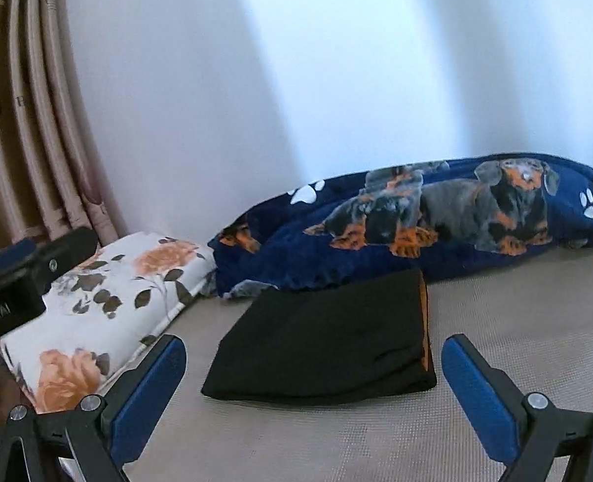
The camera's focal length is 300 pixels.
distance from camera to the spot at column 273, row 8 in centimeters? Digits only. 51.1
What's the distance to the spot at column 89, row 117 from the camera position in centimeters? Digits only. 84.6
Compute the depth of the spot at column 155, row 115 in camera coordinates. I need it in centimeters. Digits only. 73.9
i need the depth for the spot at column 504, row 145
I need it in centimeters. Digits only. 46.7
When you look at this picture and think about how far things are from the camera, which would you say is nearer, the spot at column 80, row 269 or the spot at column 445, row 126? spot at column 445, row 126
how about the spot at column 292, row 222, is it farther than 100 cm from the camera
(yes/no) no
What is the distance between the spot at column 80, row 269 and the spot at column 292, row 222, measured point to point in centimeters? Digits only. 58.2
